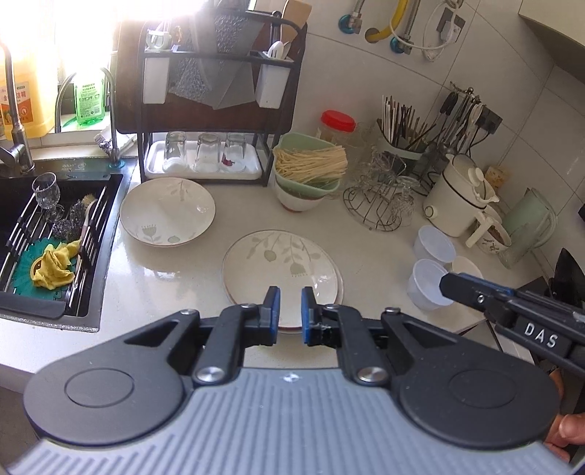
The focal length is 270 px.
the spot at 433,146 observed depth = 79.8 centimeters
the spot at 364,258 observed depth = 56.6 centimeters
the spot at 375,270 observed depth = 55.1 centimeters
